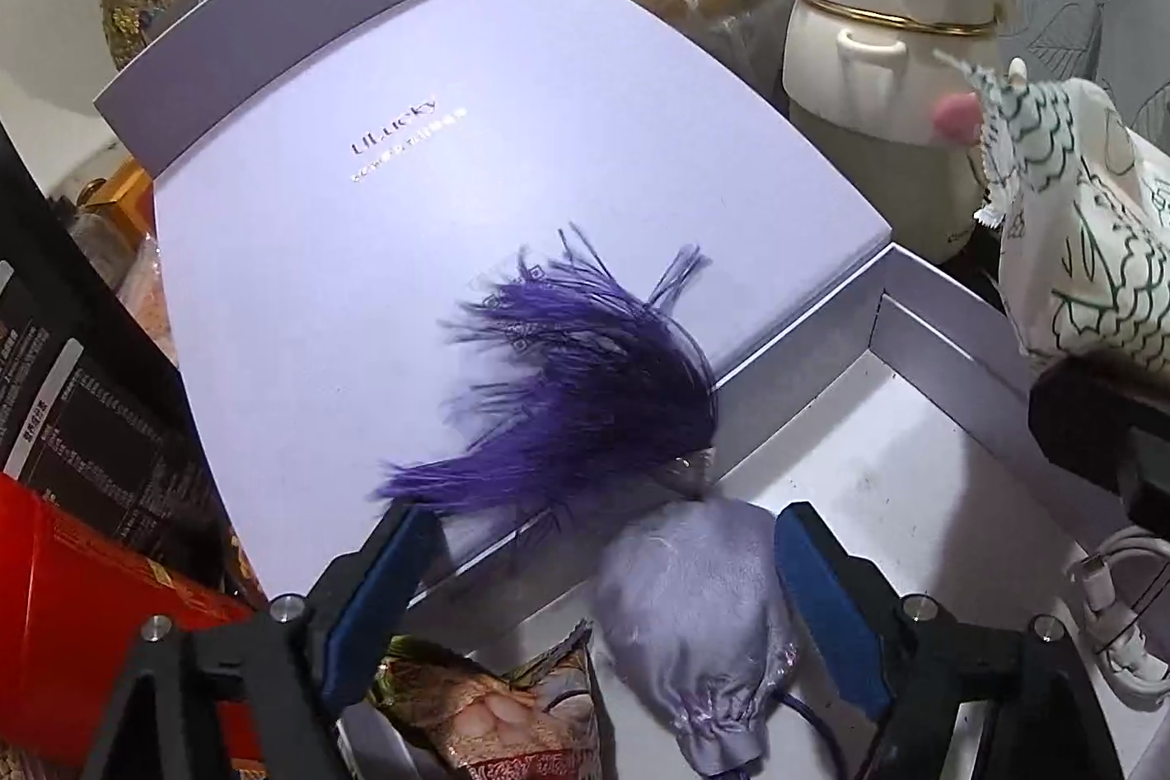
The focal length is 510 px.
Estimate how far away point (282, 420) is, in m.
0.124
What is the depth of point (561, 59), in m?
0.158
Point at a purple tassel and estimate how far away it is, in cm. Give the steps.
Position in the image: (611, 394)
Edge pixels: (542, 270), (547, 506)
Size in pixels = √((547 - 542)² + (506 - 270)²) = 236 px
Real size ≈ 6.1 cm
Distance = focal length × real size / size in pixels = 510 × 6.1 / 236 = 13.2 cm
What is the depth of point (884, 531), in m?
0.140
